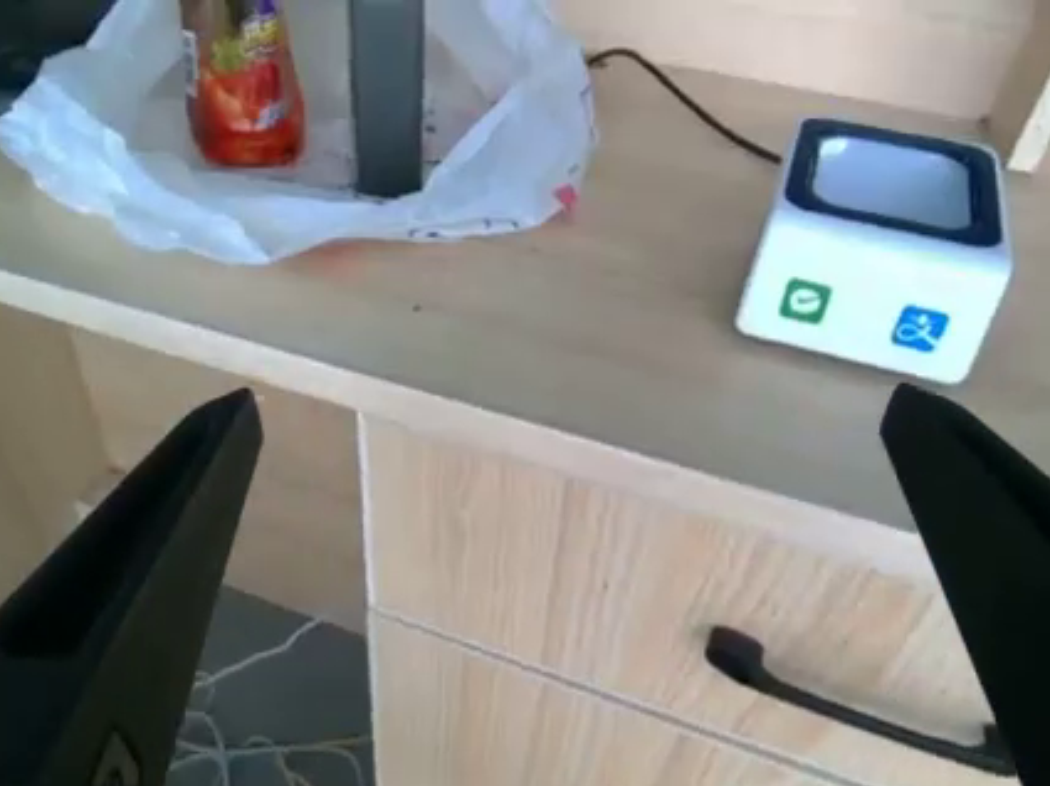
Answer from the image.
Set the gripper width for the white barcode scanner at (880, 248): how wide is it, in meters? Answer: 0.091 m
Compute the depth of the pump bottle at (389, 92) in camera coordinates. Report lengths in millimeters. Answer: 387 mm
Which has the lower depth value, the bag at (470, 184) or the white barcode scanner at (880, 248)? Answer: the white barcode scanner
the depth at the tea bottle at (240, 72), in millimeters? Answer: 407 mm
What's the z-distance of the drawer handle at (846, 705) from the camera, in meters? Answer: 0.338 m
